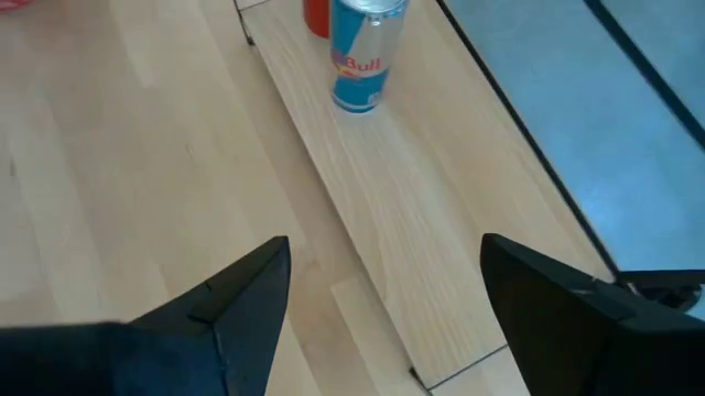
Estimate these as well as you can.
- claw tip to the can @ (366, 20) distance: 18.2 cm
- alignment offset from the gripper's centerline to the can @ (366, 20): 0.1 cm left, 8.3 cm up
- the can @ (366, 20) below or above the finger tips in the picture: above
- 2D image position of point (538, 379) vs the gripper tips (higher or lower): lower
